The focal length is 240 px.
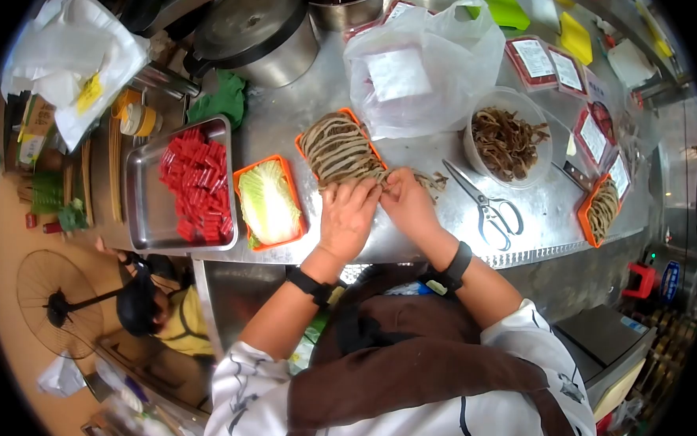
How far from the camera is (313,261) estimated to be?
0.354m

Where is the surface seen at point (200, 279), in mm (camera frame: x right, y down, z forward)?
(-429, 183, 594)

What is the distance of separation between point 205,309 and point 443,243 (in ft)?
2.234

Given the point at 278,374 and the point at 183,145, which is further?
the point at 183,145

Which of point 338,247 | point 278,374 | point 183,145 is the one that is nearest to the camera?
point 278,374

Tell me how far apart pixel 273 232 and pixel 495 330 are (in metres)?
0.400

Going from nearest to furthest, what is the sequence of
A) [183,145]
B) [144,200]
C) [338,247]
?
[338,247] < [183,145] < [144,200]

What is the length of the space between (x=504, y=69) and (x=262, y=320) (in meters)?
0.682

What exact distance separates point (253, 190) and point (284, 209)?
0.071m

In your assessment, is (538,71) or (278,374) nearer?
(278,374)

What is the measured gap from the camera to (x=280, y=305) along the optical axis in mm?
318

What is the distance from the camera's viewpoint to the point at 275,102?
459 millimetres

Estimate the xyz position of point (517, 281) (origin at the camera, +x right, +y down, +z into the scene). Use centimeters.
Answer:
(98.1, 37.7, 112.5)

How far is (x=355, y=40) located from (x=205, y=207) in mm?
456

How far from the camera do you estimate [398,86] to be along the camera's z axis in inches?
14.85

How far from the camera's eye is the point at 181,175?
0.470 metres

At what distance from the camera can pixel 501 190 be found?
16.22 inches

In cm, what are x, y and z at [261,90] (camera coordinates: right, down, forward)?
(-19.5, -28.4, 46.3)

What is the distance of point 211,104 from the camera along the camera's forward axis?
438 mm

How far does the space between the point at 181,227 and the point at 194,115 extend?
0.275m

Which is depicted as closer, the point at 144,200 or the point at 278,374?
the point at 278,374

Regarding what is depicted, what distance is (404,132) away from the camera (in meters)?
0.409

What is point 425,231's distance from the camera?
0.332 metres
